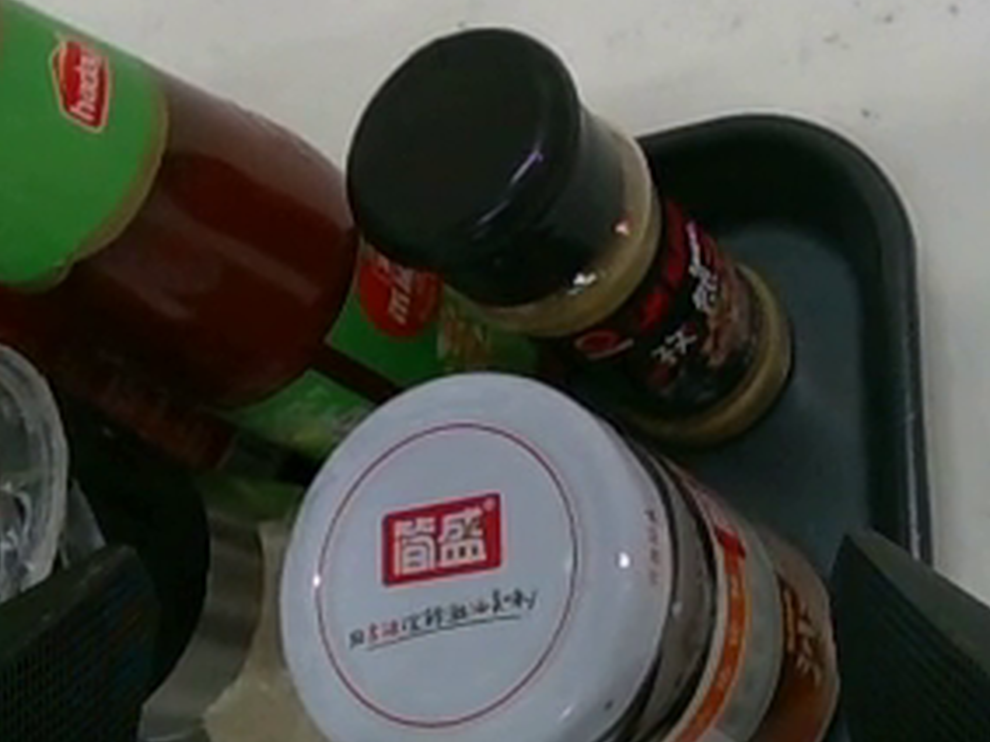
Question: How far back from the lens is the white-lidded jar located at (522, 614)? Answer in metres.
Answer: 0.191 metres.

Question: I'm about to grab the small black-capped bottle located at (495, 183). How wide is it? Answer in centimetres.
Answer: 3.6 centimetres.

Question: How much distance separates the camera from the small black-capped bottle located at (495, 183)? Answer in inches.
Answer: 8.1 inches.

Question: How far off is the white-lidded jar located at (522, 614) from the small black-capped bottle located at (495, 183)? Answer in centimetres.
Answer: 6.4 centimetres.

